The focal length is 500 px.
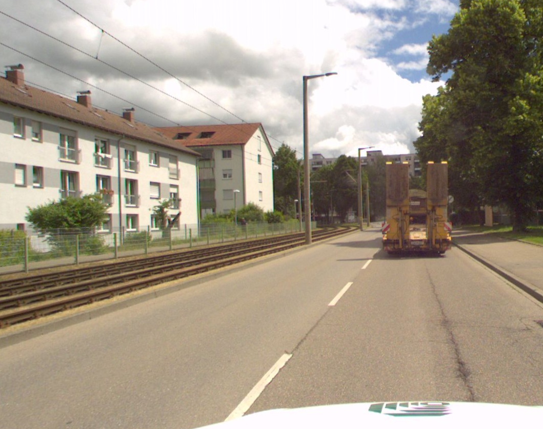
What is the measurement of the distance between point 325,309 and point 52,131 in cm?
3163

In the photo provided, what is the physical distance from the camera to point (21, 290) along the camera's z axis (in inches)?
575

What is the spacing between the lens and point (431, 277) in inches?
459

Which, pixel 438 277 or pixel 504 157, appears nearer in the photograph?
pixel 438 277

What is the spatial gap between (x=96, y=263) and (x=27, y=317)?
12313mm

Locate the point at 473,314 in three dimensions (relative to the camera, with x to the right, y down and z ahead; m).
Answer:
(3.10, 1.53, 7.14)

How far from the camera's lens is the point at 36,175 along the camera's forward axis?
115ft

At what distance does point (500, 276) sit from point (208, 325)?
7.27m

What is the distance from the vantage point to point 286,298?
9699mm

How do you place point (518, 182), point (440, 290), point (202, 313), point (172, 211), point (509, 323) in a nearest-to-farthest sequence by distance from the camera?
1. point (509, 323)
2. point (202, 313)
3. point (440, 290)
4. point (518, 182)
5. point (172, 211)

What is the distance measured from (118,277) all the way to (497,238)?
18410 mm

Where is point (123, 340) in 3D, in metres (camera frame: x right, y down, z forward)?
(-1.74, 1.57, 7.02)

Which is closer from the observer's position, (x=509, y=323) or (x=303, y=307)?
(x=509, y=323)

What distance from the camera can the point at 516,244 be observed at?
1944 centimetres

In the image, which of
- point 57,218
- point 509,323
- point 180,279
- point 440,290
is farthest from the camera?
point 57,218

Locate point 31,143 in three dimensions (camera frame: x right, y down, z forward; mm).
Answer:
(-13403, -4126, 34319)

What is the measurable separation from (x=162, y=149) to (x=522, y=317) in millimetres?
44233

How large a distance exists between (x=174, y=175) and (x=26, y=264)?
104ft

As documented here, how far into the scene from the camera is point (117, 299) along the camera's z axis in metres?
10.9

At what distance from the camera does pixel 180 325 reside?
7.82 meters

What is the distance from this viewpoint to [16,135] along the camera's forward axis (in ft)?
110

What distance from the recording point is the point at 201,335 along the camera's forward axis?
22.7ft

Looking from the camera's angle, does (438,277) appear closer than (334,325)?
No
